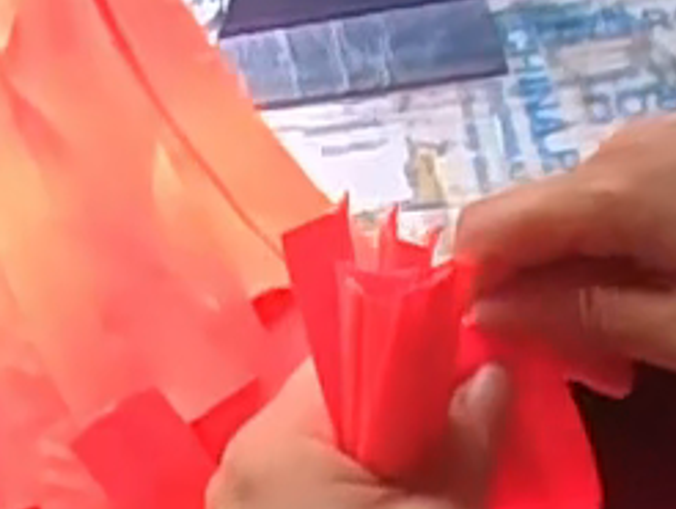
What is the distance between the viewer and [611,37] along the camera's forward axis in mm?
639

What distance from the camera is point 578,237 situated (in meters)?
0.41

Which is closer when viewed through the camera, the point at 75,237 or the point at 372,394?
the point at 372,394

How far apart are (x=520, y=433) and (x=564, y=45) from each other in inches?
9.12

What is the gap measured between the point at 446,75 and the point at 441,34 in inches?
0.76

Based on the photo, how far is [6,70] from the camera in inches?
22.26

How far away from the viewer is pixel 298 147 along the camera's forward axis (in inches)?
23.70

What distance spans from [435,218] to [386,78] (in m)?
0.06

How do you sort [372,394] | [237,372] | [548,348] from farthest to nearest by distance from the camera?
[237,372] > [548,348] > [372,394]

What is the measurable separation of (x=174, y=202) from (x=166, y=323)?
46 mm

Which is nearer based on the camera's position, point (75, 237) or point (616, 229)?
point (616, 229)

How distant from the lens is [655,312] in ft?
1.35

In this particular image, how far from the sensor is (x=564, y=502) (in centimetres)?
47.3

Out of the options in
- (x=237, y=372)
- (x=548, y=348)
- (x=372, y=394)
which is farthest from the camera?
(x=237, y=372)

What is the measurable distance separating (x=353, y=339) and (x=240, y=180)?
20.6cm

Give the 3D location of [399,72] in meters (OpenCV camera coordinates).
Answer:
(0.024, -0.069, 0.622)

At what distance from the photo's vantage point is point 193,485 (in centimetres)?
53.1

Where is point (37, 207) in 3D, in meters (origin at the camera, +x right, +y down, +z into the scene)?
(-0.102, -0.016, 0.548)

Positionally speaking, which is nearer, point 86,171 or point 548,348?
point 548,348

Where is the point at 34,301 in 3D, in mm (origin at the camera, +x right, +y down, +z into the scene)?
(-100, 16, 537)

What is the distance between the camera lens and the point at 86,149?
55.4cm

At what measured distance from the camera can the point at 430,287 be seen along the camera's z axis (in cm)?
37.7

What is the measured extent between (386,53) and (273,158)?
0.228ft
